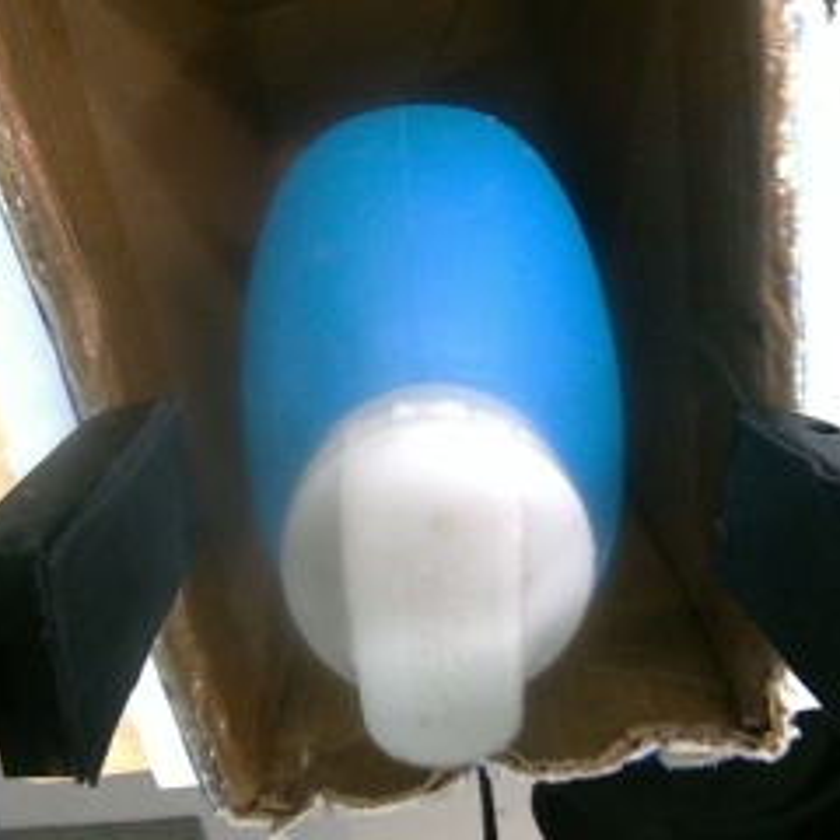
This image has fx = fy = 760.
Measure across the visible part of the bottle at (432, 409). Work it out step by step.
Real size: about 8.5 cm
Edge pixels: (432, 106), (432, 764)
Size in pixels = 764 - 106 = 658 px
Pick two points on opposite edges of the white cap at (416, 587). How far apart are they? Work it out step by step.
Real size: about 3.7 cm
Edge pixels: (320, 653), (569, 484)
Size in pixels = sqrt((569 - 320)^2 + (653 - 484)^2) = 301 px
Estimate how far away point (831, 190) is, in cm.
24.2
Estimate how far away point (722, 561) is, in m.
0.094
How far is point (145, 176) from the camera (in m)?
0.138
